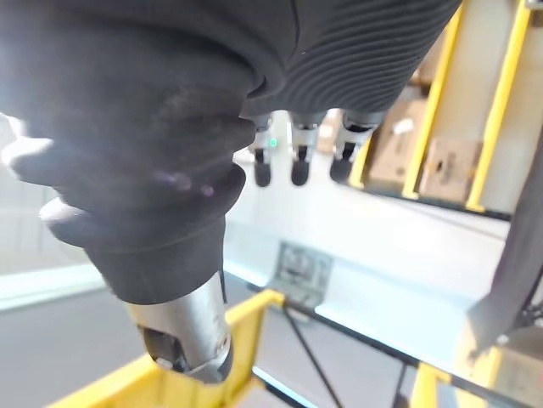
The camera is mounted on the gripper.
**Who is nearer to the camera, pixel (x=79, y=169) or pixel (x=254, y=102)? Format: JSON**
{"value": "pixel (x=79, y=169)"}

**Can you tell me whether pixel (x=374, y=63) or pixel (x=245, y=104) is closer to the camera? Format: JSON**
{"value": "pixel (x=374, y=63)"}

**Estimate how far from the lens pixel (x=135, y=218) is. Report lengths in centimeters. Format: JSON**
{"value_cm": 6.1}

